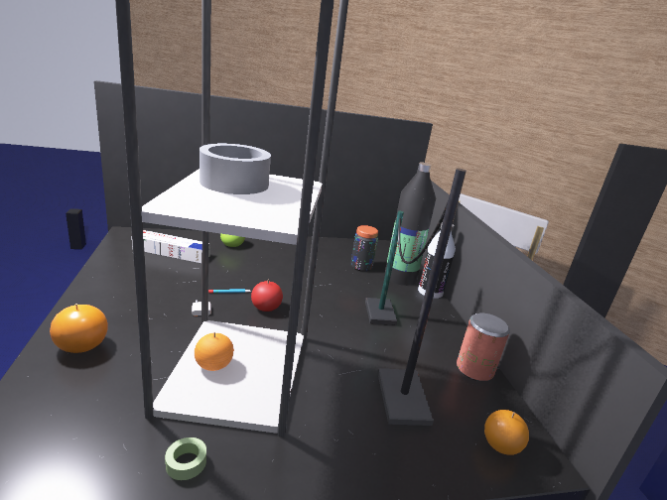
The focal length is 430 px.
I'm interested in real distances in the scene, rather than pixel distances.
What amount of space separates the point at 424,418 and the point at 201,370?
0.373 m

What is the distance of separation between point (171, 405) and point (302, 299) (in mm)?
397

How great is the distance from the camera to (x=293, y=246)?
124.4cm

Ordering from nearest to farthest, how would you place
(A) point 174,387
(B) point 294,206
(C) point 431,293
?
(B) point 294,206
(C) point 431,293
(A) point 174,387

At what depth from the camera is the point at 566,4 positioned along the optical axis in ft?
7.392

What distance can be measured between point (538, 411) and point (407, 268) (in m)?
0.456

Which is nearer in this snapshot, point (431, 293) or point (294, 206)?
point (294, 206)

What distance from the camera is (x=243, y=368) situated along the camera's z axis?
0.743 metres

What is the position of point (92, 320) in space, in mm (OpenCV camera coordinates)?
(-396, 117, 731)

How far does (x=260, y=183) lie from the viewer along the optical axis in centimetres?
62.6

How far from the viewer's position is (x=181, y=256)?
3.571 feet

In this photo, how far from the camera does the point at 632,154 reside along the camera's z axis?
207.0cm

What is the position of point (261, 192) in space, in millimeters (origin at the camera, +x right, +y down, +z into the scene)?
(-104, -83, 631)

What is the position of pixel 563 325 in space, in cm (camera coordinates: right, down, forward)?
(38.0, 12.6, 69.5)

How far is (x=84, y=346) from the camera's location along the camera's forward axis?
2.386ft

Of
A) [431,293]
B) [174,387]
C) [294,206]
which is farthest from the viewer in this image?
[174,387]

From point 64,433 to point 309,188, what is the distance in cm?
48.2

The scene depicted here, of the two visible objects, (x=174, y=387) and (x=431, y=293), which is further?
(x=174, y=387)

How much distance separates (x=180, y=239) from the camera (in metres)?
1.107

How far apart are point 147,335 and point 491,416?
51.9 centimetres

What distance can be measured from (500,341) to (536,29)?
2.291 m

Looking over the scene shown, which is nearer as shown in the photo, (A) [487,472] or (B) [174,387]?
(A) [487,472]

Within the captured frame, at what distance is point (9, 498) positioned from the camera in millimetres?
520
